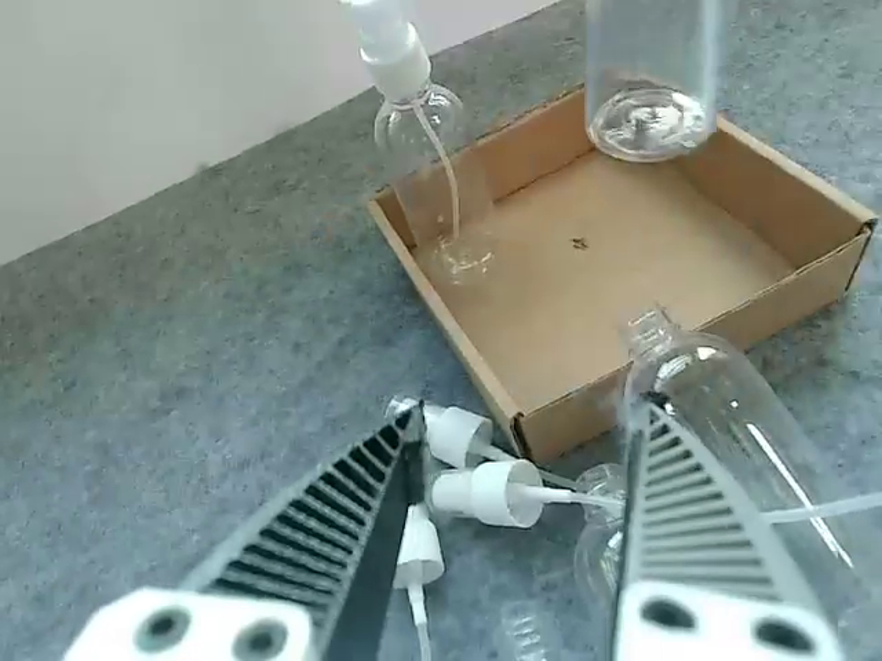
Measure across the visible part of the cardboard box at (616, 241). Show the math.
Actual size ≈ 15.3 cm
Endpoints: (448, 336), (776, 152)
Size in pixels = √((776 - 448)² + (336 - 152)²) = 376 px
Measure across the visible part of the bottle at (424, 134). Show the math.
Actual size ≈ 3.9 cm
Endpoints: (379, 149), (467, 122)
Size in pixels = √((467 - 379)² + (149 - 122)²) = 92 px
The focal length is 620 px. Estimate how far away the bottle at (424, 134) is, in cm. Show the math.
Distance from the camera = focal length · actual size / size in pixels = 620 · 3.9 / 92 = 26.3 cm
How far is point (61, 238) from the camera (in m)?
0.450
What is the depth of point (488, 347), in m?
0.284
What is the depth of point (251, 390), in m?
0.310
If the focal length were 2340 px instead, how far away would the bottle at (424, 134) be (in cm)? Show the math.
Distance from the camera = focal length · actual size / size in pixels = 2340 · 3.9 / 92 = 99.2 cm
